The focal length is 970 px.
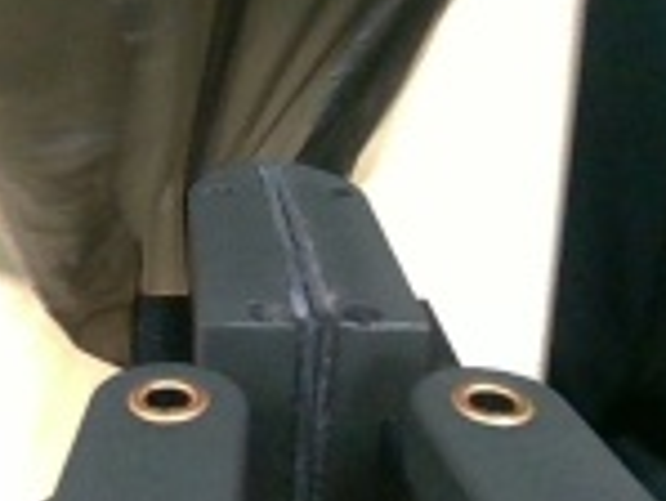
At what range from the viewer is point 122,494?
6.3cm

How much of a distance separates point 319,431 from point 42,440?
0.131m

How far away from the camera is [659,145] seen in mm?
378

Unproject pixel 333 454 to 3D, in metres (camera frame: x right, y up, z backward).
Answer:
(0.000, -0.017, -0.085)

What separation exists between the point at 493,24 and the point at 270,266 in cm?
19.9

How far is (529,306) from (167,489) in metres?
0.172

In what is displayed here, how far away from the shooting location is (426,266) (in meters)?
0.230

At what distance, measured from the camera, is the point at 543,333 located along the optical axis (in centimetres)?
22.5

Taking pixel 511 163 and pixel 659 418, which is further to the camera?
pixel 659 418

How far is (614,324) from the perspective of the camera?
1.203 feet

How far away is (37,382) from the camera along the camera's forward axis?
0.205 m

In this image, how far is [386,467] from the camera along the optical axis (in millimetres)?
85

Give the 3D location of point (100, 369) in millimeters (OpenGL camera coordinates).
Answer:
(-51, -26, -208)

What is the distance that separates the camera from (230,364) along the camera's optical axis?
0.083 m

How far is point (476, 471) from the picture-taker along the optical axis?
6.9cm

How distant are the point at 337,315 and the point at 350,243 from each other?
1.4 cm

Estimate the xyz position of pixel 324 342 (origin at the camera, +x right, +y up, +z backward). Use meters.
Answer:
(-0.001, -0.008, -0.084)

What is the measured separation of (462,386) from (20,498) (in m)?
0.141
